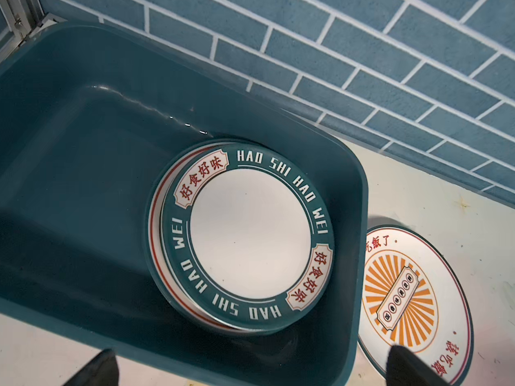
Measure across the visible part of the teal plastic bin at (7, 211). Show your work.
Actual span ≈ 25.1 cm
Edge pixels: (87, 343), (189, 67)
Apparent span = sqrt((189 - 87)^2 + (343 - 67)^2) = 294 px
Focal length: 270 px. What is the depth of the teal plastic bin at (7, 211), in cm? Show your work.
Distance = focal length * actual span / apparent span = 270 * 25.1 / 294 = 23.1 cm
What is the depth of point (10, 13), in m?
0.354
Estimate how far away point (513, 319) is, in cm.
38.7
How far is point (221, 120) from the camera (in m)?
0.328
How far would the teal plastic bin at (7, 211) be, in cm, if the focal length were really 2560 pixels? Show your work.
Distance = focal length * actual span / apparent span = 2560 * 25.1 / 294 = 218.6 cm
